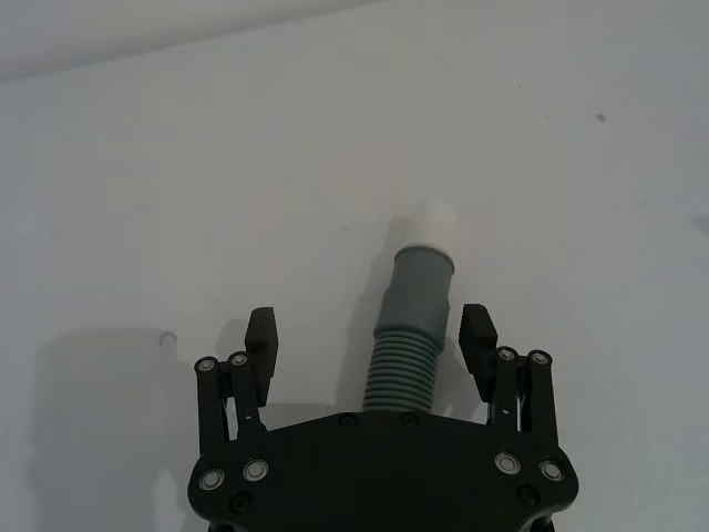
farther from camera: the spot at (363, 34) than the spot at (230, 210)? (Y/N)
Y
Camera-wise, the spot at (417, 22) or the spot at (101, 421), which is closer?
The spot at (101, 421)
The spot at (410, 52) is how far from the camera?
0.275 metres
Does the gap between the lens and the spot at (504, 65) exceed 0.5 metres? (Y/N)
N
Compute the depth of the spot at (399, 126) in camera coordinates.
0.244 metres
